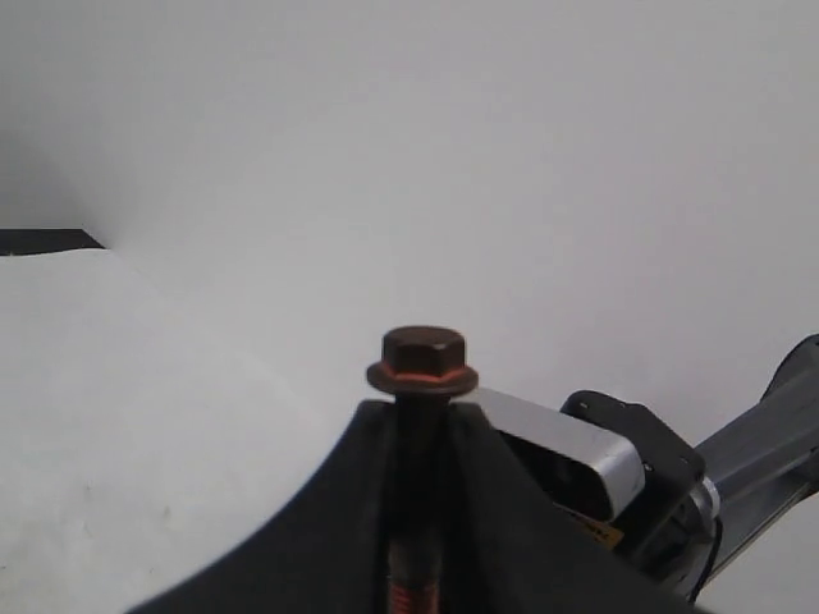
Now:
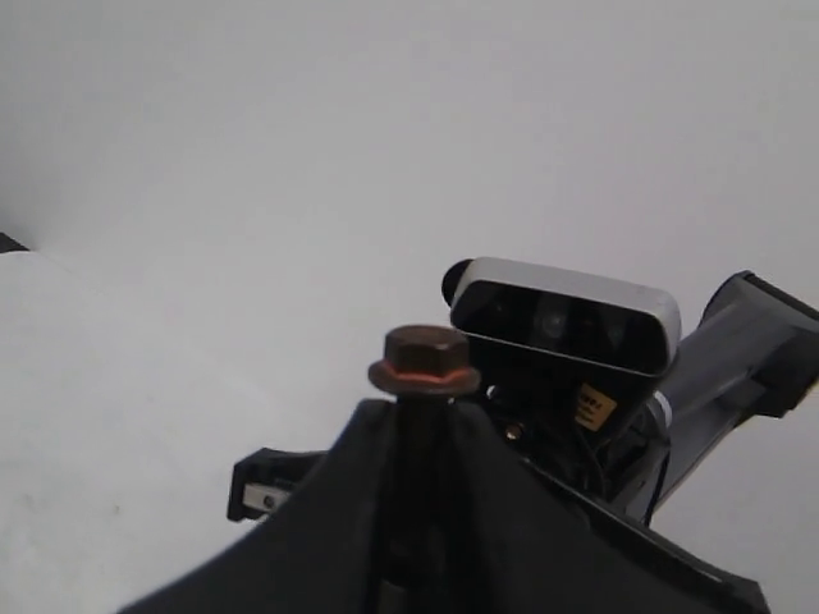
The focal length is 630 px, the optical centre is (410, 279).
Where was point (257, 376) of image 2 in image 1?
[307, 390]
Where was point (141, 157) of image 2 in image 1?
[217, 168]
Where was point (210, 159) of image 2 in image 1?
[282, 174]
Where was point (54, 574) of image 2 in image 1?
[105, 567]
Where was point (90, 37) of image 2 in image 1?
[180, 51]
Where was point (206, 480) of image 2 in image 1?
[253, 488]
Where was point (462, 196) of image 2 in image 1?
[527, 228]
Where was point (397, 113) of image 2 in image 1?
[468, 141]
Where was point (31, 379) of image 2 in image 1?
[97, 372]
